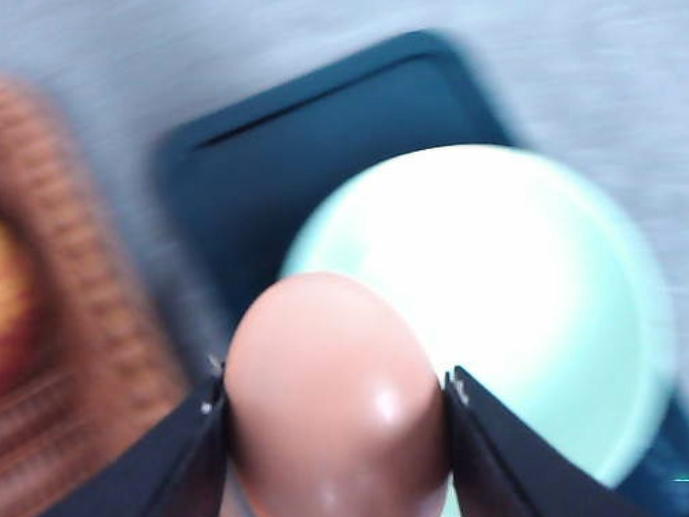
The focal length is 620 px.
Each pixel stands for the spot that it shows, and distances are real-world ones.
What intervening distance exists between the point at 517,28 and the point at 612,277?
15.6 centimetres

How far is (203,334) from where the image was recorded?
27.1 centimetres

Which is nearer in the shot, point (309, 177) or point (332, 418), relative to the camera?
point (332, 418)

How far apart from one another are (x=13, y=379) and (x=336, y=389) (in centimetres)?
17.5

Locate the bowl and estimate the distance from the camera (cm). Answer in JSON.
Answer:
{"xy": [532, 309], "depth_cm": 27.0}

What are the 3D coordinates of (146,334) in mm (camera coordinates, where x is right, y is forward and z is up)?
(-67, 212, -25)

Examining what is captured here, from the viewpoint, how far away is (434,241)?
0.270 meters

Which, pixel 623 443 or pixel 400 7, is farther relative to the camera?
pixel 400 7

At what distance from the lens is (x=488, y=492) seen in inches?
3.72

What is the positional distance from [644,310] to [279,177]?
0.536 feet

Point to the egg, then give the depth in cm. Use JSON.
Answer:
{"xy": [339, 417], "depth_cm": 10.5}

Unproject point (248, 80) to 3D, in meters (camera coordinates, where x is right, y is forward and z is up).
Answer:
(-0.047, 0.305, 0.087)

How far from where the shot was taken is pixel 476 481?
100 millimetres

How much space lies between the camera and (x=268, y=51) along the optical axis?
0.311 m

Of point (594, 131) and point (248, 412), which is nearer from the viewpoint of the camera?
point (248, 412)

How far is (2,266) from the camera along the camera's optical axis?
0.211 m

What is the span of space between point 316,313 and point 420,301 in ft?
0.534

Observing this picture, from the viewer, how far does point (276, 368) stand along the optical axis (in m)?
0.108

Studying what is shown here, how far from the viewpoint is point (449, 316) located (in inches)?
10.66
